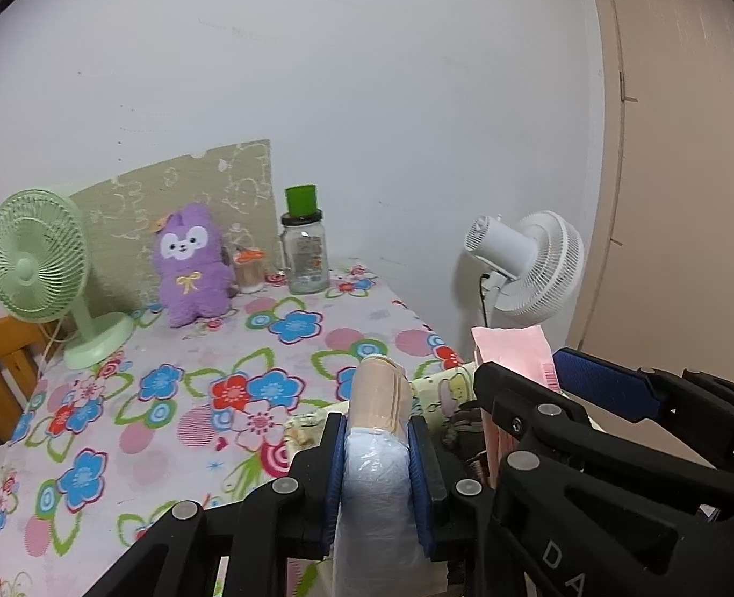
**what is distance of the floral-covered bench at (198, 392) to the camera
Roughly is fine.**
It's about 36 cm away.

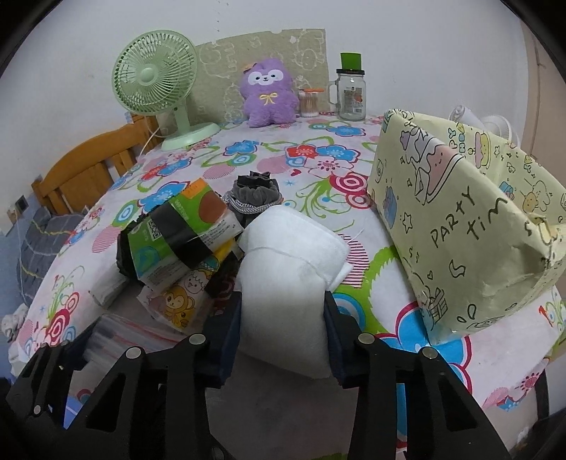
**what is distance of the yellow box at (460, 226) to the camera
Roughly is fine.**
It's about 7 cm away.

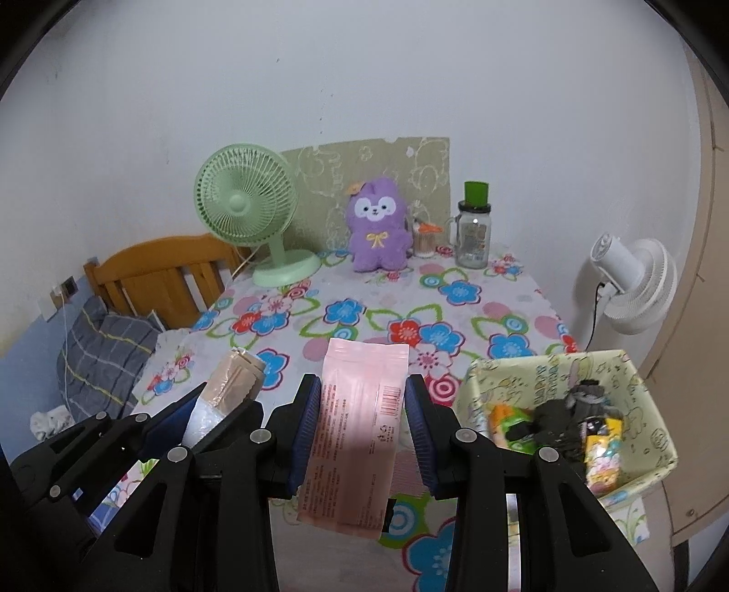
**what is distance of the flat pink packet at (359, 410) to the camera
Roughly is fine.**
It's about 11 cm away.

